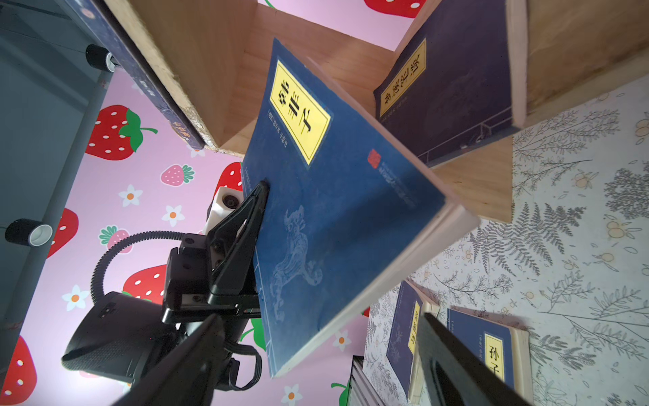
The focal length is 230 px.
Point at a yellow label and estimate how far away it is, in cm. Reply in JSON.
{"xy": [413, 68], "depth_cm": 22.9}
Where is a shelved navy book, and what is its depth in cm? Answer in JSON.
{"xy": [449, 96], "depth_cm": 16.9}
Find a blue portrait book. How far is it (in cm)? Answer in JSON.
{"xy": [497, 343], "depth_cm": 30.4}
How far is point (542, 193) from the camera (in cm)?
30.4
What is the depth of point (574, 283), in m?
0.254
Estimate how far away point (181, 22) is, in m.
0.146
